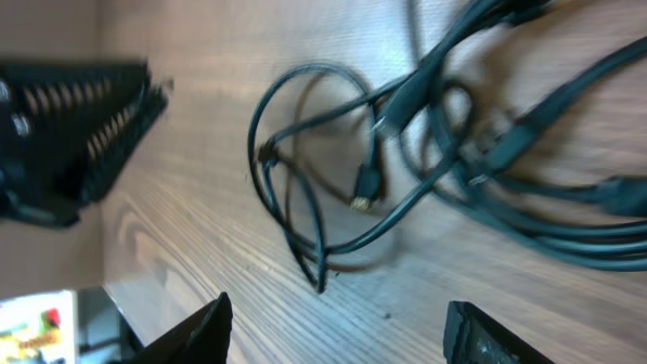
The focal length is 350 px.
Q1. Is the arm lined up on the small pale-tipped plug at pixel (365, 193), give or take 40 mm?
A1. yep

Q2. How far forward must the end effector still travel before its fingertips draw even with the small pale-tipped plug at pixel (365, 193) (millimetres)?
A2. 128 mm

